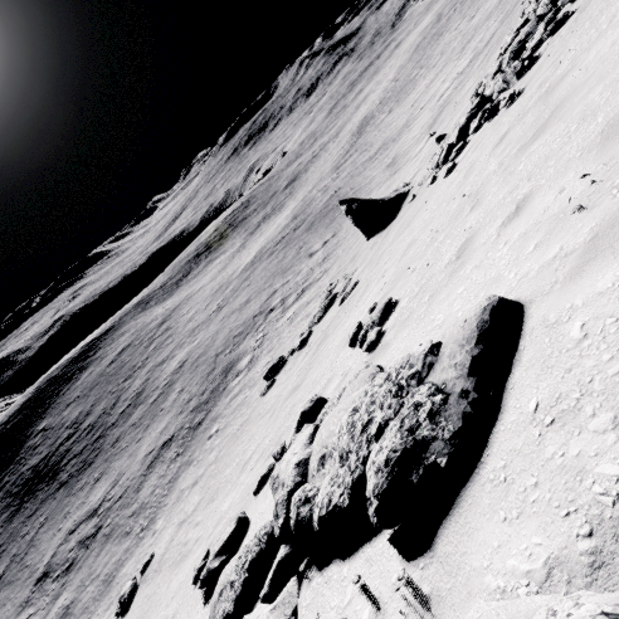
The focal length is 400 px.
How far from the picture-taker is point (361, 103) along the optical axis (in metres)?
63.7

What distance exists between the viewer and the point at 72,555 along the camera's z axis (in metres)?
23.6

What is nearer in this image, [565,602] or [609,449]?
[565,602]

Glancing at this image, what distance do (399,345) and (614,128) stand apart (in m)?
3.51

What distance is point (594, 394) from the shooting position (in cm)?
220

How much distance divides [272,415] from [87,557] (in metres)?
17.1

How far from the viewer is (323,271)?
22.0 meters

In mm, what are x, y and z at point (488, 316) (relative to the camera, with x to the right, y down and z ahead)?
(1498, 46, 3424)

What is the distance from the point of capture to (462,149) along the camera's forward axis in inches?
465

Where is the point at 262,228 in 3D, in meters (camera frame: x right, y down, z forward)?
(-6.19, -10.66, 51.45)

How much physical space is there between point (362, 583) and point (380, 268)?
9660 millimetres

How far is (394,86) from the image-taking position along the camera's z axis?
46.1 metres

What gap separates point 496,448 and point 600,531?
2.96 feet

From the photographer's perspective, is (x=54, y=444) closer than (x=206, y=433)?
No

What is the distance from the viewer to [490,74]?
1361 cm

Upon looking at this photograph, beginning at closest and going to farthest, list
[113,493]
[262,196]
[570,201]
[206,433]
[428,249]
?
1. [570,201]
2. [428,249]
3. [206,433]
4. [113,493]
5. [262,196]

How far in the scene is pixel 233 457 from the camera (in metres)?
13.9

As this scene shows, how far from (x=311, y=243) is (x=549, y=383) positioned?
25.4 meters

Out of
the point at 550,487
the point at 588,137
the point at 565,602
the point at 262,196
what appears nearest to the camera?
the point at 565,602

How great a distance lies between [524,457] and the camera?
2.37m

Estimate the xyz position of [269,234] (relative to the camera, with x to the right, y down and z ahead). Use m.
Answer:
(-4.04, -7.64, 39.99)

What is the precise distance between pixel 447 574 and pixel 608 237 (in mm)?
2528

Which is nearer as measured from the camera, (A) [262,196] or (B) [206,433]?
(B) [206,433]
